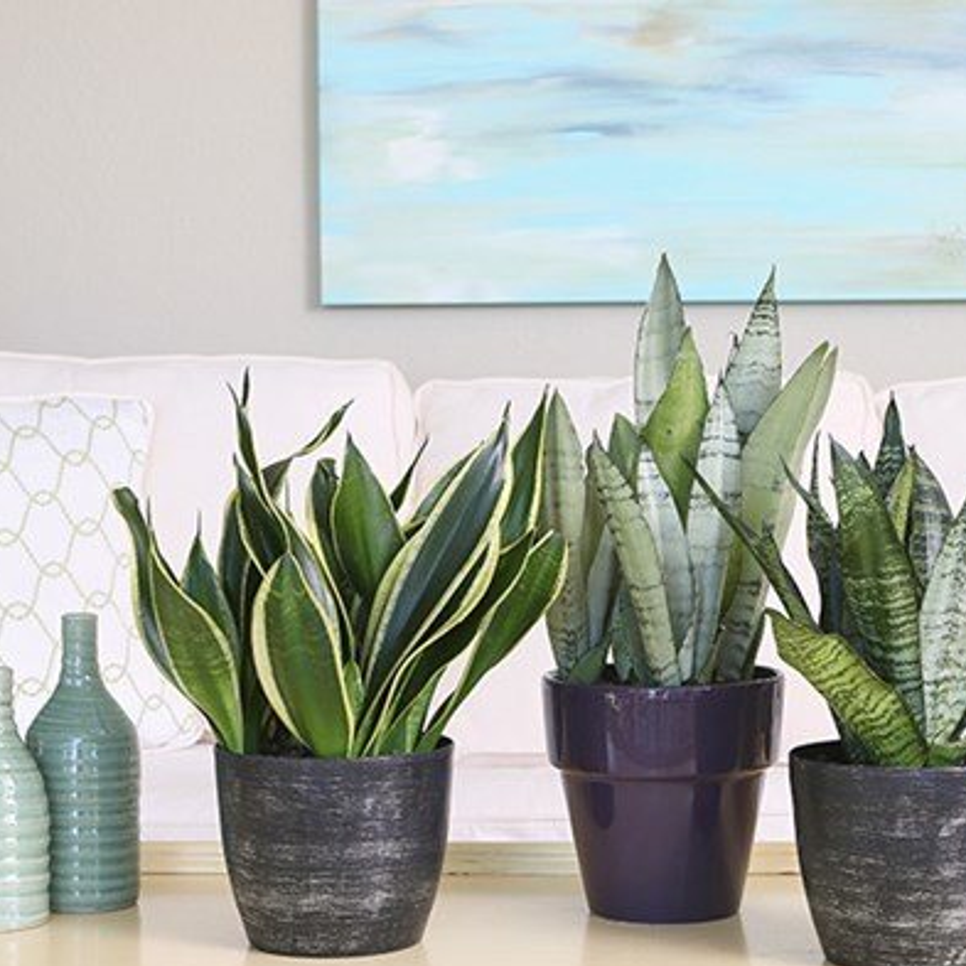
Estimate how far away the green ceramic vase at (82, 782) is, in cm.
143.5
